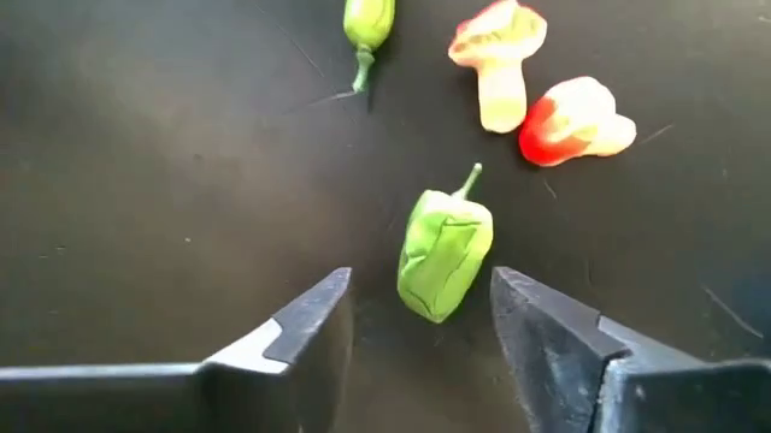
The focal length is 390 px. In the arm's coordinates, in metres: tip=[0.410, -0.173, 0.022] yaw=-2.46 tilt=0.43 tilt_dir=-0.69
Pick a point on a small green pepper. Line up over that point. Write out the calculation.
Small green pepper: at (445, 251)
Going straight down, the gripper lands at: (431, 280)
Offset right in the picture: about 0.003 m
Offset up in the picture: about 0.009 m
Picture right, in the arm's axes = (cos(yaw), sin(yaw)) = (cos(-2.46), sin(-2.46)) = (-0.777, -0.630)
Picture up, in the arm's axes = (-sin(yaw), cos(yaw)) = (0.630, -0.777)
Move = offset right * picture right + offset up * picture up = 0.003 * (-0.777, -0.630) + 0.009 * (0.630, -0.777) = (0.003, -0.009) m
Goal = tip + move = (0.410, -0.173) + (0.003, -0.009) = (0.413, -0.182) m
Length of the move = sqrt(0.003^2 + (-0.009)^2) = 0.009 m
Lined up before moving (within 0.02 m)? 0.009 < 0.02, so yes
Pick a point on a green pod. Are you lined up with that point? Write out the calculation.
Green pod: at (366, 24)
Going straight down, the gripper lands at: (431, 280)
Offset right in the picture: about -0.021 m
Offset up in the picture: about 0.082 m
Picture right, in the arm's axes = (cos(yaw), sin(yaw)) = (cos(-2.46), sin(-2.46)) = (-0.777, -0.630)
Picture up, in the arm's axes = (-sin(yaw), cos(yaw)) = (0.630, -0.777)
Move = offset right * picture right + offset up * picture up = -0.021 * (-0.777, -0.630) + 0.082 * (0.630, -0.777) = (0.068, -0.050) m
Goal = tip + move = (0.410, -0.173) + (0.068, -0.050) = (0.478, -0.223) m
Length of the move = sqrt(0.068^2 + (-0.050)^2) = 0.084 m
Lined up (within 0.02 m)? 0.084 >= 0.02, so no
